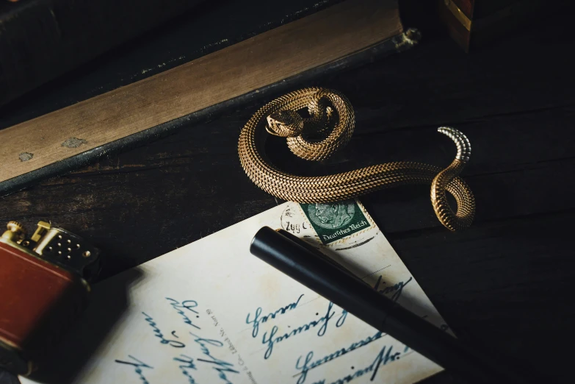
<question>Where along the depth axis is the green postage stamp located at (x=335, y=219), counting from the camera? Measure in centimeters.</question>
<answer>It's roughly 31.3 cm from the lens.</answer>
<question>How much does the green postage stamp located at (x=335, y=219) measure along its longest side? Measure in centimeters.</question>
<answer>close to 2.4 cm</answer>
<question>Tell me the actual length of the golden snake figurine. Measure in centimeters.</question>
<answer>Looks like 9.2 cm.</answer>
